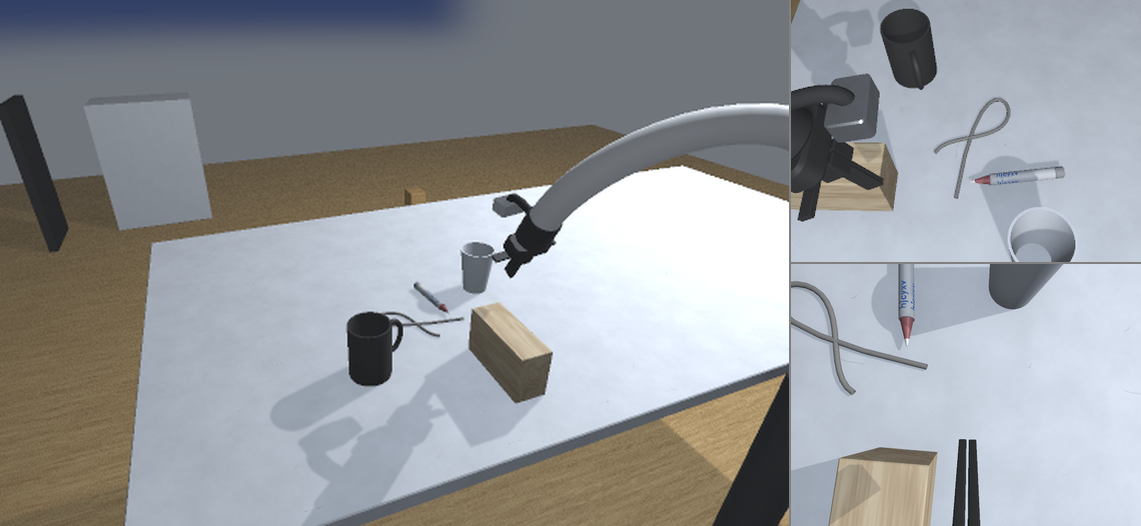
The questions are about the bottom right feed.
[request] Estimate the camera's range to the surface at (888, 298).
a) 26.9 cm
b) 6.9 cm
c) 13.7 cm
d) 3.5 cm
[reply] a)
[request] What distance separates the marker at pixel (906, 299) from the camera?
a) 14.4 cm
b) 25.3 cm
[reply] b)
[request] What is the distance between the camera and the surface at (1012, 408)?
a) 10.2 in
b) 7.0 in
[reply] a)
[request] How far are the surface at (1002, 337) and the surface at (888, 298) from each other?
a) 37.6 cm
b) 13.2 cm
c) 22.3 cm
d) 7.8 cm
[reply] b)
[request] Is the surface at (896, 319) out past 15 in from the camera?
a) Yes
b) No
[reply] b)
